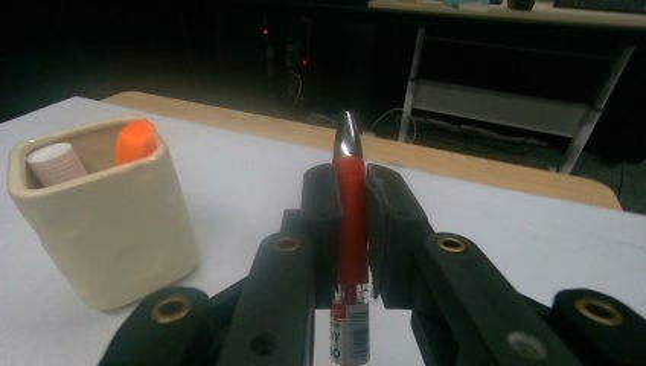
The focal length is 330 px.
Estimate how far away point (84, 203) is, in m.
0.180
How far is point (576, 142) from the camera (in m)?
1.363
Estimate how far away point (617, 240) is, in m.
0.292
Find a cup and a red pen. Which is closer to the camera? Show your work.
Cup: at (98, 208), depth ≈ 18.6 cm
Red pen: at (351, 221), depth ≈ 9.4 cm
Depths: 9.4 < 18.6
Answer: red pen
